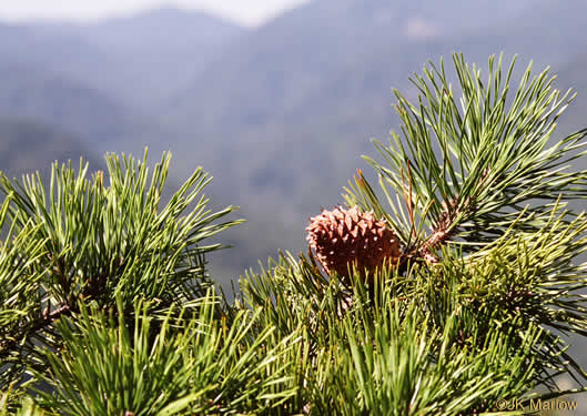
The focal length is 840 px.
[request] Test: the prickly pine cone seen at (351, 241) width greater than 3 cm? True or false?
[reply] True.
